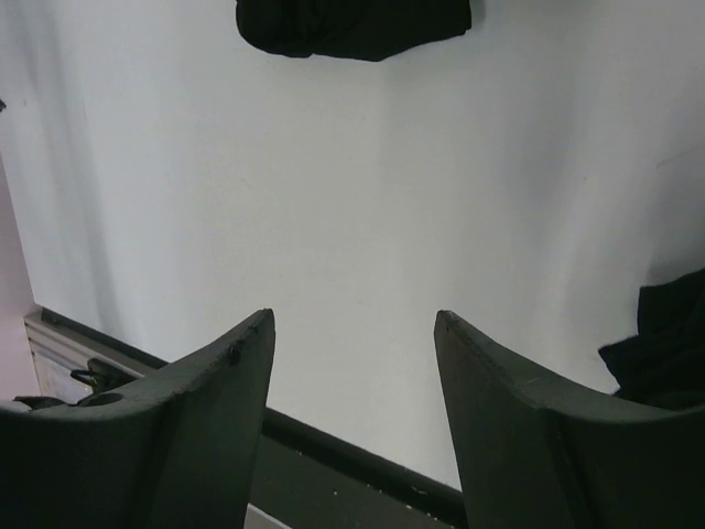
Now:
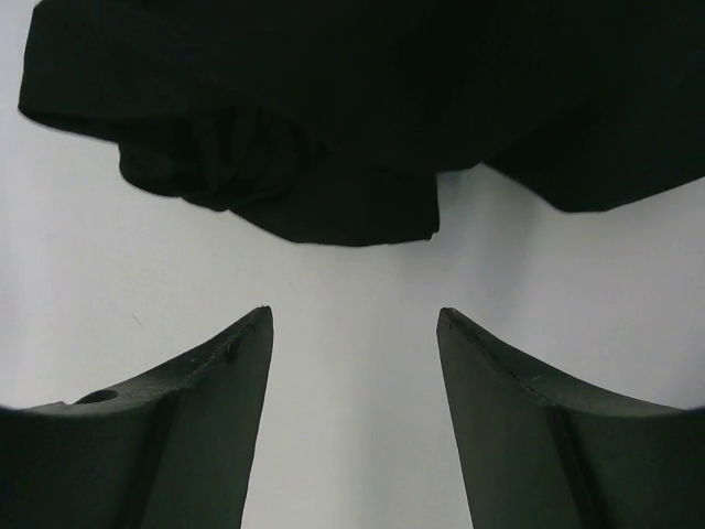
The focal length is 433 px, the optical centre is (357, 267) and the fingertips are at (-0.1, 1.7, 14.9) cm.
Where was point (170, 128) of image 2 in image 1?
out of view
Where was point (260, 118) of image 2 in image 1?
out of view
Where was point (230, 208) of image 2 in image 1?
[315, 51]
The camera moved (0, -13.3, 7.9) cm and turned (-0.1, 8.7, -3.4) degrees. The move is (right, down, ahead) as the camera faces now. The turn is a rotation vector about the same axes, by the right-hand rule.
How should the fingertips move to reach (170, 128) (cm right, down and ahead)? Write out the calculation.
Match in image 1: out of view, so can't triangulate
Estimated depth ~ 19.0 cm
Right of the camera = (x - centre x) * depth / focal length = (170 - 357) * 19.0 / 433 = -8.2 cm
Down from the camera = (y - centre y) * depth / focal length = (128 - 267) * 19.0 / 433 = -6.1 cm
From the fingertips = (right, down, depth) - fingertips = (-8.2, -6.1, 19.0) - (-0.1, 1.7, 14.9) = (-8.1, -7.8, 4.1) cm
Would closing now pinch that exact spot? no
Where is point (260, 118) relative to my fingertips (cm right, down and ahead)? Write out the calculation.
Match in image 1: out of view, so can't triangulate
Estimated depth ~ 20.9 cm
Right of the camera = (x - centre x) * depth / focal length = (260 - 357) * 20.9 / 433 = -4.7 cm
Down from the camera = (y - centre y) * depth / focal length = (118 - 267) * 20.9 / 433 = -7.2 cm
From the fingertips = (right, down, depth) - fingertips = (-4.7, -7.2, 20.9) - (-0.1, 1.7, 14.9) = (-4.6, -8.9, 6.0) cm
Would closing now pinch that exact spot? no
